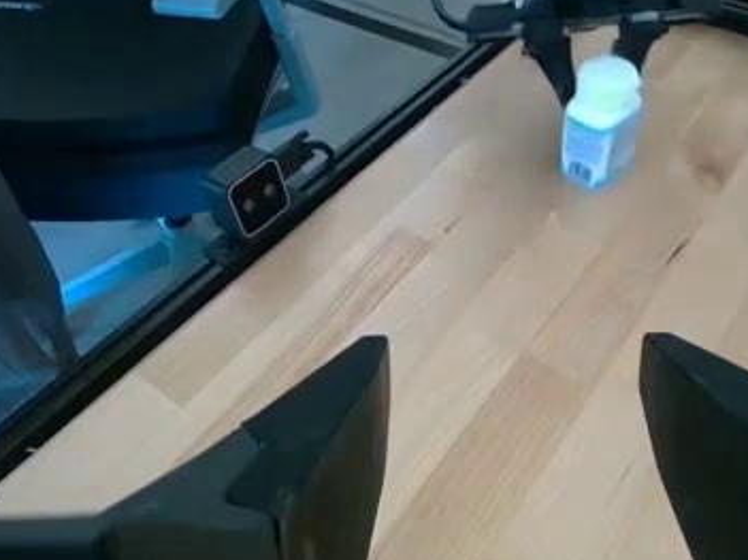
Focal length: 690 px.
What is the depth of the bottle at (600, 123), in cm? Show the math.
Physical span: about 9.2 cm
Edges: (587, 185), (616, 57)
Apparent span = sqrt((616 - 587)^2 + (185 - 57)^2) = 131 px
Depth = focal length * physical span / apparent span = 690 * 9.2 / 131 = 48.5 cm
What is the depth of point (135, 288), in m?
1.45
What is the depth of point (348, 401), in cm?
8.0
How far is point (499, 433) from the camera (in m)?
0.37
